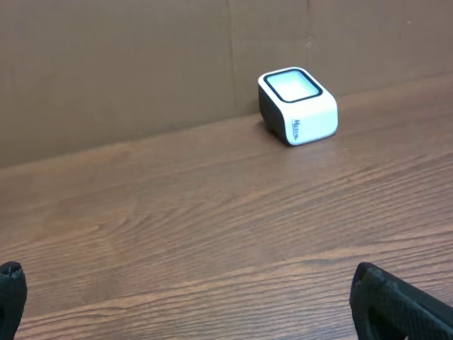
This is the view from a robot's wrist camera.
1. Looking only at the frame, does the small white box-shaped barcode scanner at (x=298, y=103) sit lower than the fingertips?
No.
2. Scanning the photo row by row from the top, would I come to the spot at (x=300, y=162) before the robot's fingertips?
Yes.
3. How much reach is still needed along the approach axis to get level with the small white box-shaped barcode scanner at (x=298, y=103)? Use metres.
Roughly 0.397 metres.
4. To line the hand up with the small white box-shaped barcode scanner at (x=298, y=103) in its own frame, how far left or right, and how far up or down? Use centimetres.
17.3 centimetres right, 4.4 centimetres down.
